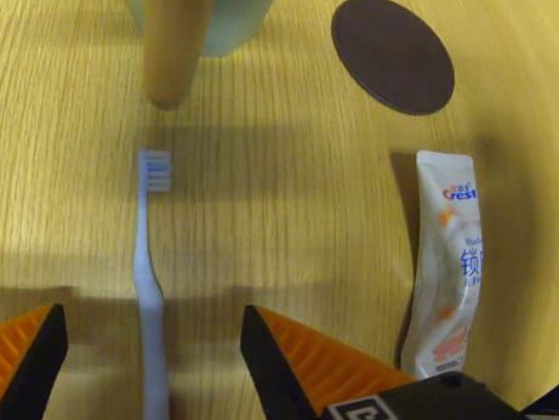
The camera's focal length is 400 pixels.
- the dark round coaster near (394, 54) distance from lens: 21.8 centimeters
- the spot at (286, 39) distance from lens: 19.2 centimeters
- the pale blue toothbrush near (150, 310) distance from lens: 14.9 centimeters
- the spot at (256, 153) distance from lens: 17.6 centimeters
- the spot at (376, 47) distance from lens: 21.3 centimeters
